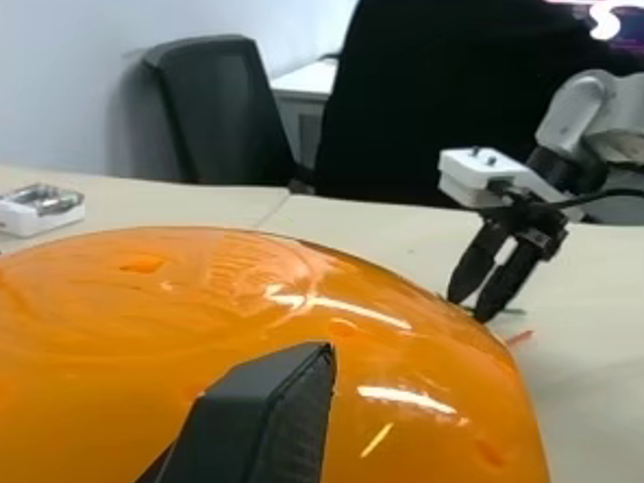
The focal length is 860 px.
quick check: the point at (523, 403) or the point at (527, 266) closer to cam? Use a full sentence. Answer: From the camera's viewpoint, the closer of the point at (523, 403) and the point at (527, 266) is the point at (523, 403).
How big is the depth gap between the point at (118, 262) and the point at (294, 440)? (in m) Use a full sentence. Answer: The camera's distance to the point at (118, 262) is greater than its distance to the point at (294, 440) by 0.080 metres.
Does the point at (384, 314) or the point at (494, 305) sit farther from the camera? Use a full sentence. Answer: Between the point at (494, 305) and the point at (384, 314), the one that lies farther from the camera is the point at (494, 305).
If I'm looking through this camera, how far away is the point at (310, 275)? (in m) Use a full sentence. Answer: From the viewpoint of this photo, the point at (310, 275) is 0.163 metres away.
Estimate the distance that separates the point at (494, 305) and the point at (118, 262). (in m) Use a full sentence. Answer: The point at (494, 305) and the point at (118, 262) sit about 0.447 metres from each other.
